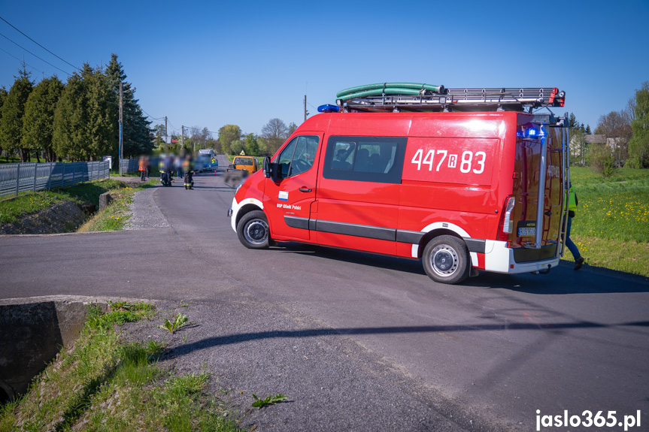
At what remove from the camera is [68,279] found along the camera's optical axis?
7.13 metres

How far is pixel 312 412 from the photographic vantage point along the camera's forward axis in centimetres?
350

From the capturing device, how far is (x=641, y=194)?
1052 inches

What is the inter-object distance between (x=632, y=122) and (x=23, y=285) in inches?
2996

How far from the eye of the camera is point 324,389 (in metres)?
3.86

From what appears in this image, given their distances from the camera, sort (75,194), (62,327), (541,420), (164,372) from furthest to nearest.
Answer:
(75,194), (62,327), (164,372), (541,420)

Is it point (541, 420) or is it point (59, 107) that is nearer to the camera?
point (541, 420)

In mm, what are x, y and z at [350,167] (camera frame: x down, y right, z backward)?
(-817, 434, -8453)

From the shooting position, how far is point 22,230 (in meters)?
16.3

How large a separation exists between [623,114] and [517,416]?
8365 centimetres

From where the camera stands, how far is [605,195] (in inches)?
1038

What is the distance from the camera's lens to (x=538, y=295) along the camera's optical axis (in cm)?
714

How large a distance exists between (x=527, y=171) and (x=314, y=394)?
4792 millimetres

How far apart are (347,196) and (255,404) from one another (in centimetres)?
520

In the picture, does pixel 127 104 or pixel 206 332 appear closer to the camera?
pixel 206 332

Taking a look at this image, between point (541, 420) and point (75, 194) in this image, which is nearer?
point (541, 420)

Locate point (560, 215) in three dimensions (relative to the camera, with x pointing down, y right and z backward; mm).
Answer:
(-12, 3700, -7805)

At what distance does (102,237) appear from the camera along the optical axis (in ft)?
35.7

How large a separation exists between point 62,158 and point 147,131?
39.6ft

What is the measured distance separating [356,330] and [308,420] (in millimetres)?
1940

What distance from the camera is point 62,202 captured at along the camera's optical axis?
21.9 metres

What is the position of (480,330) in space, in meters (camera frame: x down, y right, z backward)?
(1.26, 1.70, -5.45)

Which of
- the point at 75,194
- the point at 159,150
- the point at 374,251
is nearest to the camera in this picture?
the point at 374,251
